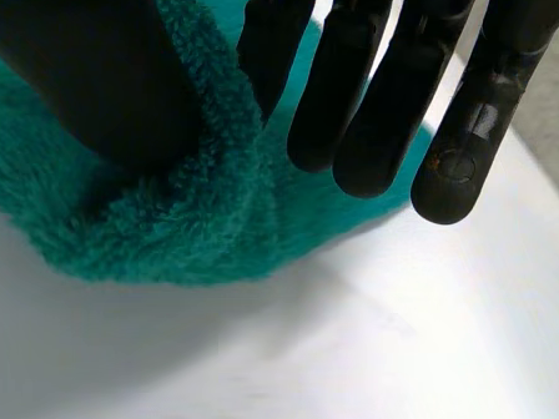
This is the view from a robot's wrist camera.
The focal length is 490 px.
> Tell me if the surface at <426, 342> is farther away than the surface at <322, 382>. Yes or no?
Yes
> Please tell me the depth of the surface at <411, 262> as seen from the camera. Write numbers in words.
Twenty-four centimetres
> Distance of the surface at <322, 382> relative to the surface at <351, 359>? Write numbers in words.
Two centimetres
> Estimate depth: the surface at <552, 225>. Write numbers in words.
Forty-seven centimetres
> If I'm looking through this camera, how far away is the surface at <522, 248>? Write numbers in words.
Thirty-six centimetres
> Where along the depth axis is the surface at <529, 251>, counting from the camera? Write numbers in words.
Thirty-seven centimetres
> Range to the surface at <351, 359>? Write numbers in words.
Seventeen centimetres
